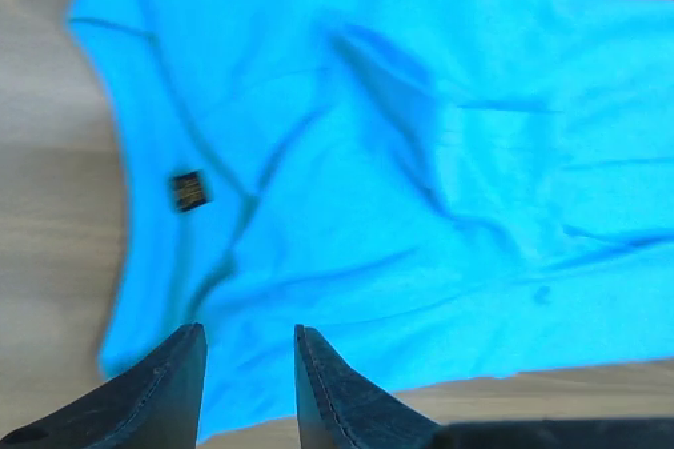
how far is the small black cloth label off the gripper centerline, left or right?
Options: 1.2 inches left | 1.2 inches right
1.2 inches left

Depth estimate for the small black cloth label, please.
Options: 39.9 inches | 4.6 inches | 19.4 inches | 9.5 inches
9.5 inches

